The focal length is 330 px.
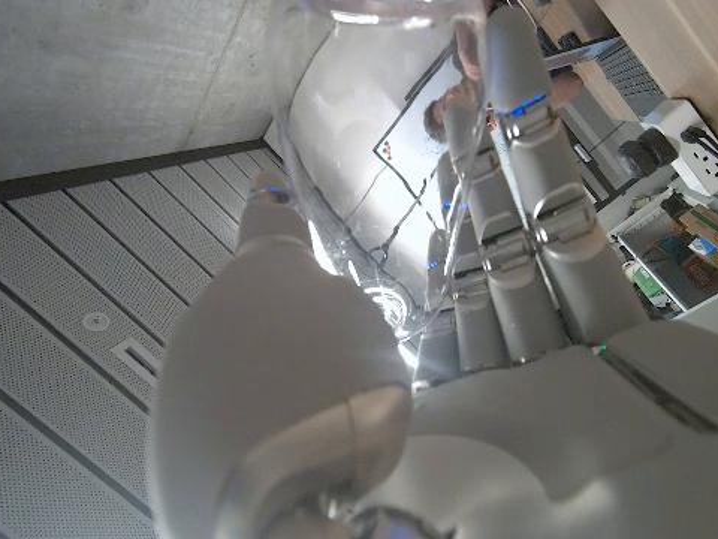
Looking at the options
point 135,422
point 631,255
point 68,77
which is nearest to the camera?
point 135,422

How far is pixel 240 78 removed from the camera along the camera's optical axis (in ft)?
6.66

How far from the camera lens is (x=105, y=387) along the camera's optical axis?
1170 mm

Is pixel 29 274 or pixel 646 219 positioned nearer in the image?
pixel 29 274

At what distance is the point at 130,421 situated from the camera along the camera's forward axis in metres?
1.15

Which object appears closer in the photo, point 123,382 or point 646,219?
point 123,382

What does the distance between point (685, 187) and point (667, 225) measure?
0.24 m

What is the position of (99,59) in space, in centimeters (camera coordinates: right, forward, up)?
(-93.2, 134.8, 69.9)

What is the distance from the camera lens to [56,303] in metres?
1.24

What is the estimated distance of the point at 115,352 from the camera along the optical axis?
1252 millimetres

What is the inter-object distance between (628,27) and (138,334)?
1598 mm

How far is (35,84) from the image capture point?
4.084 feet

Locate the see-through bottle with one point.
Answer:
(377, 225)

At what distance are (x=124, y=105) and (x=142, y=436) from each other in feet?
4.12

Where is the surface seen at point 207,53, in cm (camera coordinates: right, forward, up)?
(-71.0, 171.4, 94.4)

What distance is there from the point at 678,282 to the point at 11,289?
292.6cm

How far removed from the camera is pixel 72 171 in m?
1.59

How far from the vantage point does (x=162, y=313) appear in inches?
56.61
